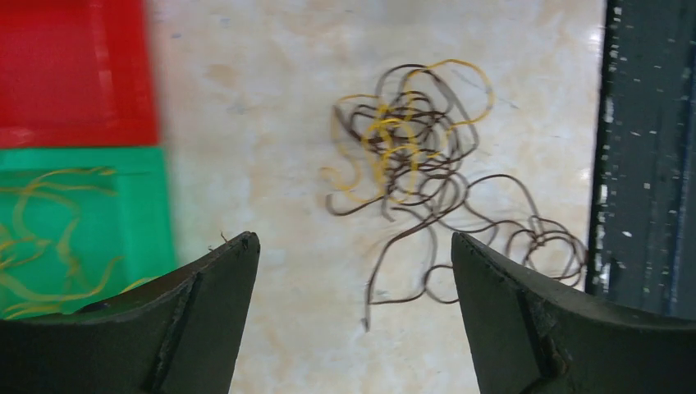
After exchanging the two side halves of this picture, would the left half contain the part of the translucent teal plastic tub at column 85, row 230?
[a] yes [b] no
b
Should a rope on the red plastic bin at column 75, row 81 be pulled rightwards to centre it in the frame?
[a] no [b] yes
b
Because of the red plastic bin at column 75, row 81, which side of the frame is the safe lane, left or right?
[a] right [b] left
a
